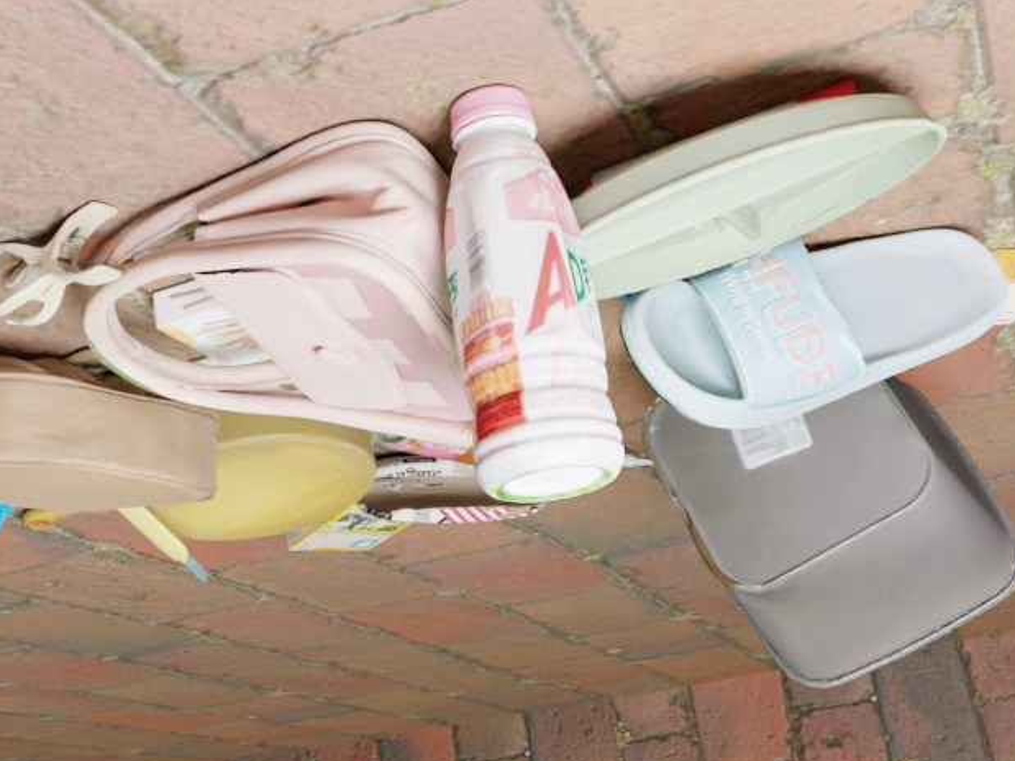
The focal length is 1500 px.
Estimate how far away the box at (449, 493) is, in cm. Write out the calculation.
Opposite edges: (359, 505), (539, 506)
True size ≈ 15.1 cm
Size in the image = √((539 − 359)² + (506 − 505)²) = 180 px
Depth = focal length × true size ÷ size in the image = 1500 × 15.1 ÷ 180 = 125.8 cm
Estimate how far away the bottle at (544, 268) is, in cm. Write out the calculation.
Opposite edges: (481, 87), (557, 501)
True size ≈ 19.9 cm
Size in the image = √((557 − 481)² + (501 − 87)²) = 421 px
Depth = focal length × true size ÷ size in the image = 1500 × 19.9 ÷ 421 = 70.9 cm
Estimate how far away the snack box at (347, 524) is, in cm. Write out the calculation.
Opposite edges: (287, 546), (407, 525)
True size ≈ 11.2 cm
Size in the image = √((407 − 287)² + (546 − 525)²) = 122 px
Depth = focal length × true size ÷ size in the image = 1500 × 11.2 ÷ 122 = 137.7 cm
